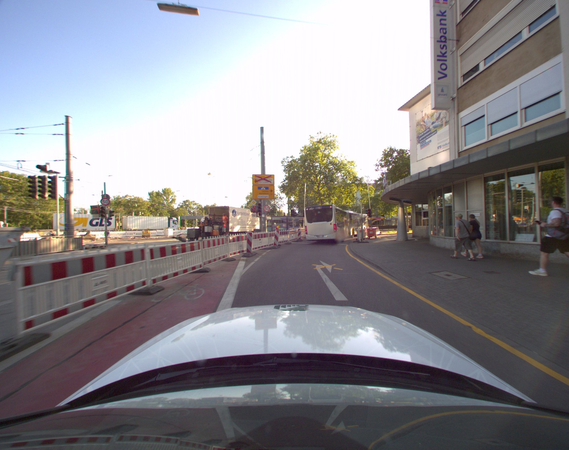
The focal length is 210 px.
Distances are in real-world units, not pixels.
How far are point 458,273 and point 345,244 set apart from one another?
10.5 meters

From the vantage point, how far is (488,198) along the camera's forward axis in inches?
321

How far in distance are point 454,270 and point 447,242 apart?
460 centimetres

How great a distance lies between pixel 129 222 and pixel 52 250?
3334 centimetres

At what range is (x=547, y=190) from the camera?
670 centimetres

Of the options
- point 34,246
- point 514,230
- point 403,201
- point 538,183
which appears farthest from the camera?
point 403,201

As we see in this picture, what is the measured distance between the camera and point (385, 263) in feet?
25.5

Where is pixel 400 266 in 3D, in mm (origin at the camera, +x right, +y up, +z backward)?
(3766, -1436, -7188)

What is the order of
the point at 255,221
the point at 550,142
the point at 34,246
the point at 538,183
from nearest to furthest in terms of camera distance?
1. the point at 550,142
2. the point at 538,183
3. the point at 34,246
4. the point at 255,221

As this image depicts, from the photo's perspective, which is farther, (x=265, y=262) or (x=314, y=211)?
(x=314, y=211)

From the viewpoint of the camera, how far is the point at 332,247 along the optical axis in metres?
14.4

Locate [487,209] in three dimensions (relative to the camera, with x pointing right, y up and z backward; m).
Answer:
(8.98, 0.61, -9.60)

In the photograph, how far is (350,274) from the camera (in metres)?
6.61

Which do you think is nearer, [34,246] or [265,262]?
[265,262]

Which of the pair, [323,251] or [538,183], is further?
[323,251]

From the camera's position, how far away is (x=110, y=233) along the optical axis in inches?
1313

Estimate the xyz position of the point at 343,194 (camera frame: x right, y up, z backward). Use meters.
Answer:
(8.19, 4.28, -31.76)

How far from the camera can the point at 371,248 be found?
12512 mm

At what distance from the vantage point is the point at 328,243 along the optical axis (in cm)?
1767

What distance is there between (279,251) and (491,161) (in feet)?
31.2

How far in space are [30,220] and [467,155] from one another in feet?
282

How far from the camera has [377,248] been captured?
12.2 meters

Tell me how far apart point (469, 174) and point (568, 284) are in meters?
4.92
